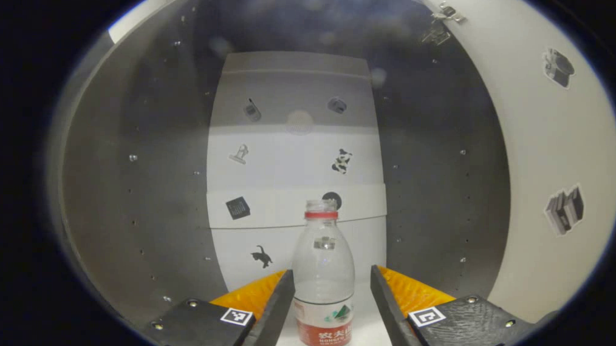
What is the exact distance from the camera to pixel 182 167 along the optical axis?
0.798 ft

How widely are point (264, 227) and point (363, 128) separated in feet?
1.042

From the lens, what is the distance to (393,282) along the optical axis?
0.106 metres

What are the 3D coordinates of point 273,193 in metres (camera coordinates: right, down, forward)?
(-0.067, 0.045, 0.366)

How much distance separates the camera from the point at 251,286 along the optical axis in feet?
0.369

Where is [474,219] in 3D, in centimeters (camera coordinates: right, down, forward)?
(20.2, 6.7, 16.6)

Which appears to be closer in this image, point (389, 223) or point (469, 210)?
point (469, 210)

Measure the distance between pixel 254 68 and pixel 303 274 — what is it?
0.479 meters

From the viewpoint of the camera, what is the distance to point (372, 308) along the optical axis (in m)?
0.248

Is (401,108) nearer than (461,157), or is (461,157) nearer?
(461,157)

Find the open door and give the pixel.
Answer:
(552, 152)

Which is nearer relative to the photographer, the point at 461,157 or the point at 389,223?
the point at 461,157

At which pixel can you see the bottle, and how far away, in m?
(324, 288), 0.131 m

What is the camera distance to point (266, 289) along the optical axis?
0.363 feet

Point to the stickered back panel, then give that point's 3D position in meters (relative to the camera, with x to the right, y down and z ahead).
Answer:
[297,152], at (-0.022, -0.047, 0.383)

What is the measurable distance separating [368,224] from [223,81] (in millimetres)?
492

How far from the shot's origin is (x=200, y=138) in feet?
1.023

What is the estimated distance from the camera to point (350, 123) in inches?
16.09

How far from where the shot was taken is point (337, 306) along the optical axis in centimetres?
12.8

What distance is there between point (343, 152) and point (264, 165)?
0.164 meters
